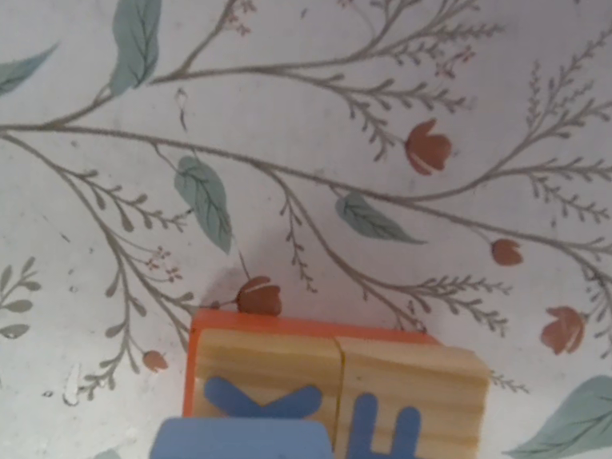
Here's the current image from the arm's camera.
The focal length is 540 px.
1. Point <134, 113> or point <209, 435>: which one is farther away from the camera?
point <134, 113>
2. the depth at point <203, 197>?
13 cm
3. Could you estimate how far point <409, 86> is from the camera?
14 cm
4. Point <270, 183> is less than 8 cm from camera, true? (yes/no)
no
5. How far are point <270, 183> and point <409, 86> from each other?
4 cm
6. How far apart, point to point, are point <126, 417> and point <88, 200>?
5 cm
7. If you stretched a string from point <134, 113> straight to point <209, 435>, how long would it be?
8 cm
